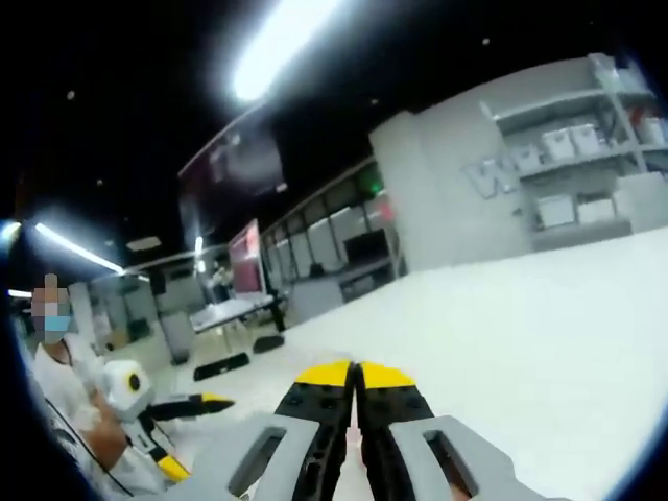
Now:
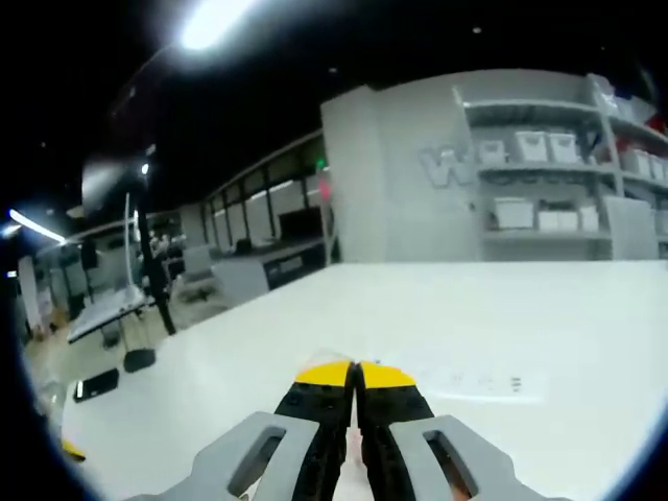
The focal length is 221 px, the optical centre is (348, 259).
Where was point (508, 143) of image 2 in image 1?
[539, 144]
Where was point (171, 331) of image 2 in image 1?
[282, 329]
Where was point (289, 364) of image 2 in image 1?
[402, 324]
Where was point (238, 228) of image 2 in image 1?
[303, 256]
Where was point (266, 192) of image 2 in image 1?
[327, 220]
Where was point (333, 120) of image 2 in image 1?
[382, 146]
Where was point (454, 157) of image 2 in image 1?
[496, 165]
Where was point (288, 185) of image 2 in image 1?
[347, 211]
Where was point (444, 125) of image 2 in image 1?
[481, 138]
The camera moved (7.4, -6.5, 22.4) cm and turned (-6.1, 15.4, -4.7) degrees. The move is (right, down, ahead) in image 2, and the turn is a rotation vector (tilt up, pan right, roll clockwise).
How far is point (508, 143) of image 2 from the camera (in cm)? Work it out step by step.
In image 1: (539, 144)
Lens distortion: too large to triangulate
Estimated depth ≈ 134.2 cm
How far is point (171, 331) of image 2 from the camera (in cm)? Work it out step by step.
In image 1: (282, 329)
Lens distortion: too large to triangulate
Estimated depth ≈ 49.9 cm
